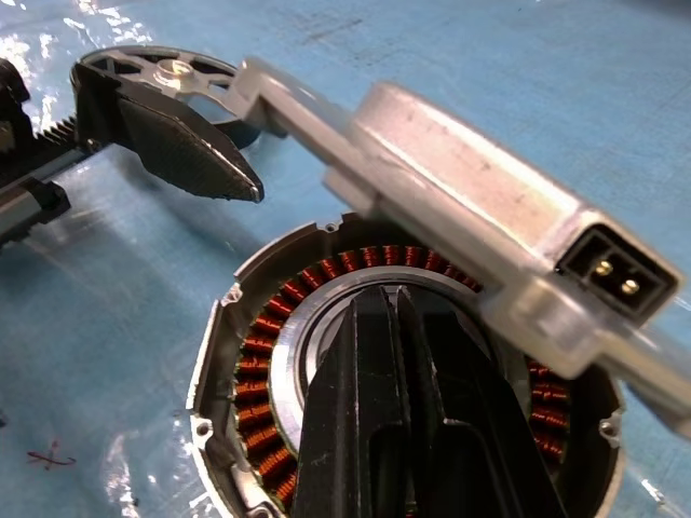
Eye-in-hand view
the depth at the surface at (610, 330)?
I'd say 2.4 inches.

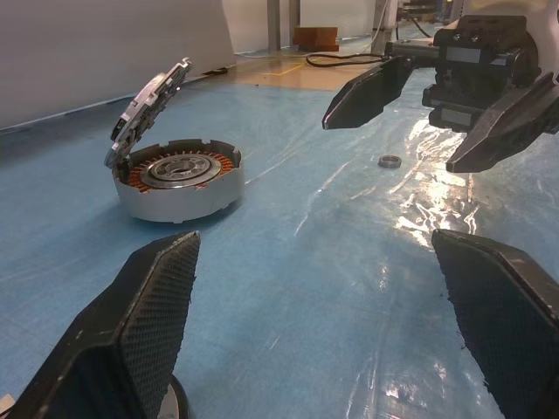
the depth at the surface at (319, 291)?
I'd say 7.2 inches.

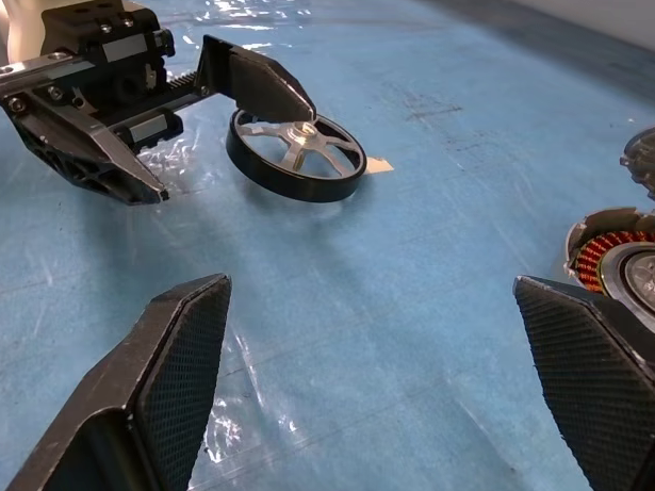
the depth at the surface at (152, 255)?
I'd say 8.0 inches.

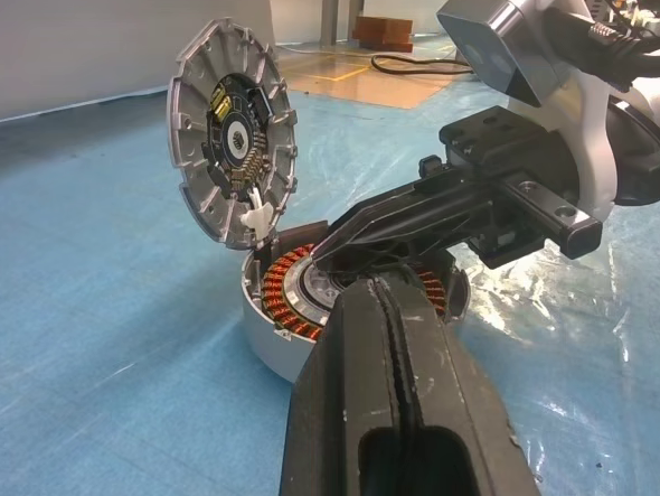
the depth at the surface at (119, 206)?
I'd say 12.2 inches.

